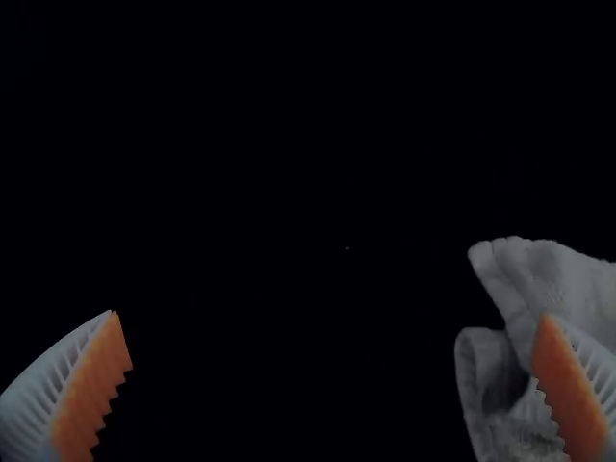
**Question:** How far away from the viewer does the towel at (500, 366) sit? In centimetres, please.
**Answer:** 19.9 centimetres

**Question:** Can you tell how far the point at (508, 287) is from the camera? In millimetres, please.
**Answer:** 219 millimetres

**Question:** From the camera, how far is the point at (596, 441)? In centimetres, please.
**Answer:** 8.6 centimetres

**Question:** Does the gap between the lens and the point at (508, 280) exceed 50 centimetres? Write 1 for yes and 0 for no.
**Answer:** 0

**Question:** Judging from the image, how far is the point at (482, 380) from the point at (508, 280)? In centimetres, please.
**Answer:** 4.9 centimetres

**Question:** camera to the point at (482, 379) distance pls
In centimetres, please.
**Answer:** 19.9 centimetres

